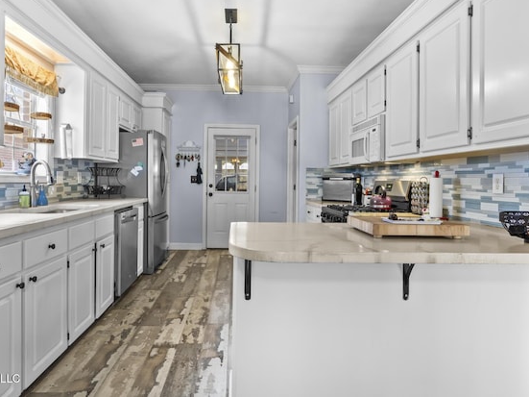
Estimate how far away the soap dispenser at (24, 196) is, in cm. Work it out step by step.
Endpoints: (24, 184), (24, 207)
Actual size ~ 17.4 cm
Size in pixels = 207 - 184 = 23 px
Focal length ~ 350 px
Distance = focal length * actual size / size in pixels = 350 * 17.4 / 23 = 264.8 cm
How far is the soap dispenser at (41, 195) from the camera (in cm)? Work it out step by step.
Endpoints: (42, 184), (42, 205)
Actual size ~ 17.1 cm
Size in pixels = 205 - 184 = 21 px
Distance = focal length * actual size / size in pixels = 350 * 17.1 / 21 = 285.0 cm
